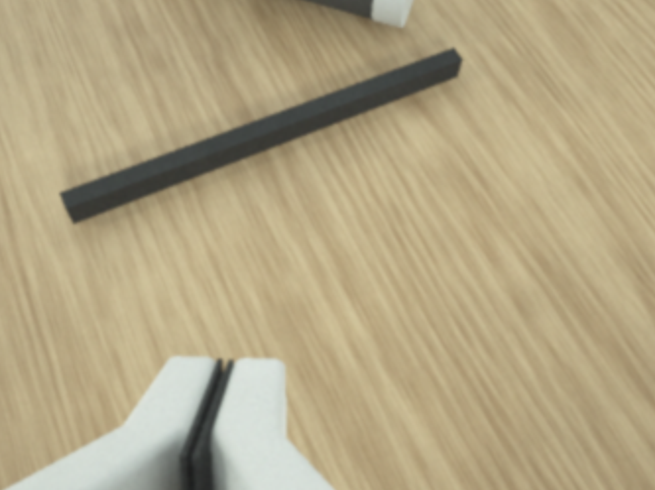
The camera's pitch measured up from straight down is 25 deg.
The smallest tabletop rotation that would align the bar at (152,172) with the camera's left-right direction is 27 deg.
